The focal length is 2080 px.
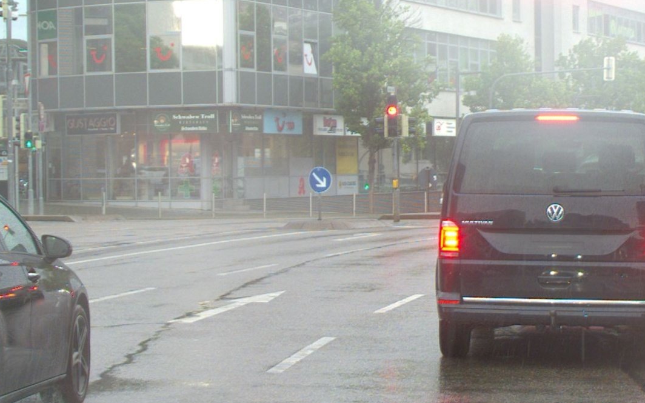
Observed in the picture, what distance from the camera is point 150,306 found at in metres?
21.3

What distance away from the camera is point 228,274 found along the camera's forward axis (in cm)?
2691

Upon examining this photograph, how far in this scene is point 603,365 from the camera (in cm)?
1534

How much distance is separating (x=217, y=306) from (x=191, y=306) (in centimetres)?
30

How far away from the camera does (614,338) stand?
15.3m

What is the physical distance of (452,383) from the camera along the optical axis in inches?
609

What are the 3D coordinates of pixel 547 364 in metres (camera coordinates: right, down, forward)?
(1.68, 1.21, 15.50)

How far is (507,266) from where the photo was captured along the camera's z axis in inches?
606

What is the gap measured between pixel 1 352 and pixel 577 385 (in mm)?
6866

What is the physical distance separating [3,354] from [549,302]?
6786 mm

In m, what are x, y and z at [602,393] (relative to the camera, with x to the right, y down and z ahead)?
(2.06, 1.41, 15.27)

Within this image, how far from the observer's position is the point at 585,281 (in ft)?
50.4

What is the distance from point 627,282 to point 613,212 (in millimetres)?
519

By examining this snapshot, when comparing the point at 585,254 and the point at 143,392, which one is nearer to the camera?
the point at 143,392

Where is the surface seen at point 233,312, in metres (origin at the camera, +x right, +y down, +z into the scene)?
(-0.88, 1.09, 20.51)

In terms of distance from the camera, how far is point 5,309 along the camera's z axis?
30.8ft

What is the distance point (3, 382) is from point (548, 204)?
6.77 meters

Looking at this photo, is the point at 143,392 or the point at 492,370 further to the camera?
the point at 492,370

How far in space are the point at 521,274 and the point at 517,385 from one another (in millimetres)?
852

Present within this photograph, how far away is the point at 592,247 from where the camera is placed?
15372 millimetres

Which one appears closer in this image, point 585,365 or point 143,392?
point 143,392
